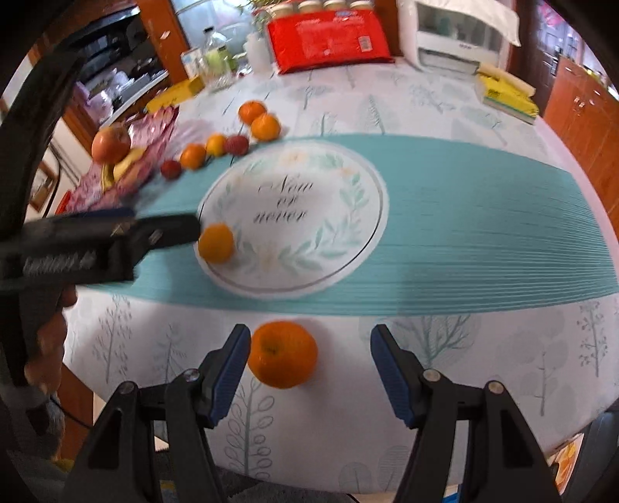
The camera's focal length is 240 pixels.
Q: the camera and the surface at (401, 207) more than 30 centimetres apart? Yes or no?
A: No.
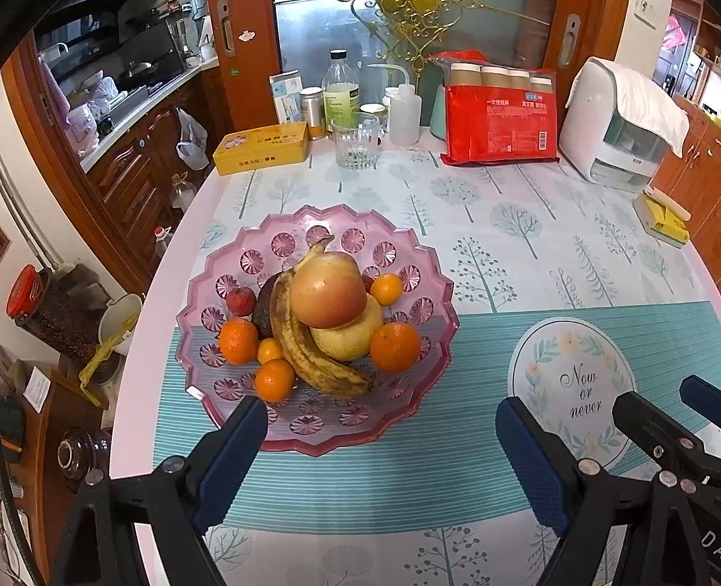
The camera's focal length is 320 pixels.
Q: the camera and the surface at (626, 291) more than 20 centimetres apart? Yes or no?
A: Yes.
